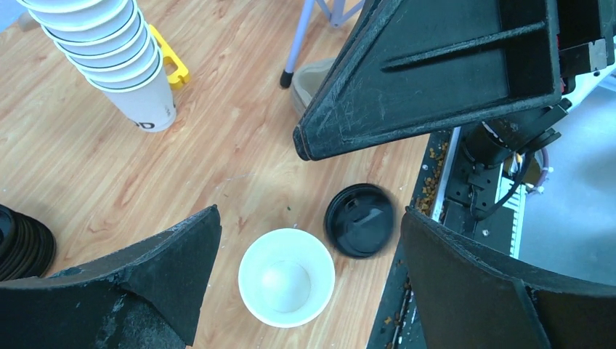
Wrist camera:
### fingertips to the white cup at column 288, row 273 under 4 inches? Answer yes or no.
no

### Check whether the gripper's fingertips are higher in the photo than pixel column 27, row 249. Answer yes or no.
yes

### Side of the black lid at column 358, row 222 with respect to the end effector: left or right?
right

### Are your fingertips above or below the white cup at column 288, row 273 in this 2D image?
above

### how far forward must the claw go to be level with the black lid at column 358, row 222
13.2 centimeters

